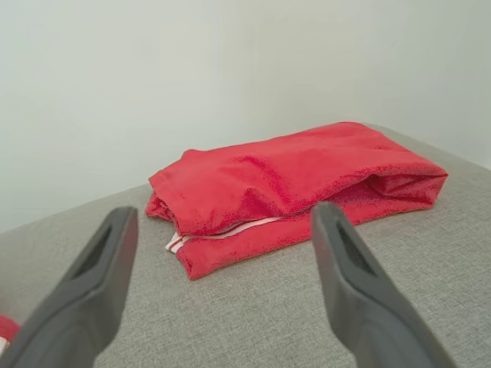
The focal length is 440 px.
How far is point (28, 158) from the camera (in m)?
0.560
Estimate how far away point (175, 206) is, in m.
0.301
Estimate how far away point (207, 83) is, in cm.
58.8
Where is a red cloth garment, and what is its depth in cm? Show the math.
Position in the image: (237, 193)
Edges: (170, 221), (406, 149)
Size in pixels = sqrt((406 - 170)^2 + (221 - 149)^2) = 247 px
True size ≈ 18.3 cm
Depth = focal length * true size / size in pixels = 440 * 18.3 / 247 = 32.6 cm
